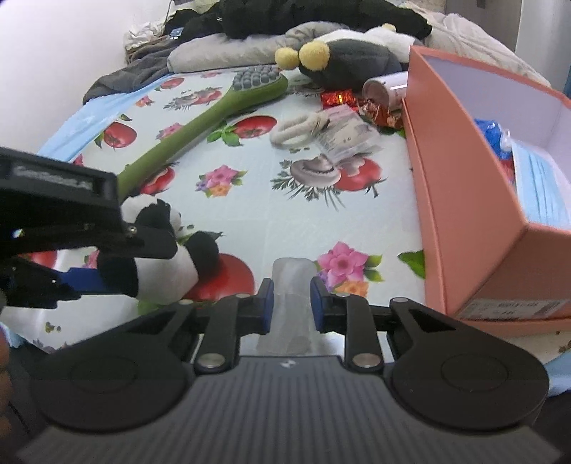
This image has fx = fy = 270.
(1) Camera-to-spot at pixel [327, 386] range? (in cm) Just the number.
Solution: 5.2
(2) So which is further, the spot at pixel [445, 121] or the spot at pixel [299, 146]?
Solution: spot at pixel [299, 146]
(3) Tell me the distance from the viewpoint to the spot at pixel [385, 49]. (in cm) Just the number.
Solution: 38.1
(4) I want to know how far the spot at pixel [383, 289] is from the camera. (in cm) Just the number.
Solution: 19.1
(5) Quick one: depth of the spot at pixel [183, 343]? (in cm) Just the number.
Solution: 7.6
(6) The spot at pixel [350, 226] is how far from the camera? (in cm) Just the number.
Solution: 23.8
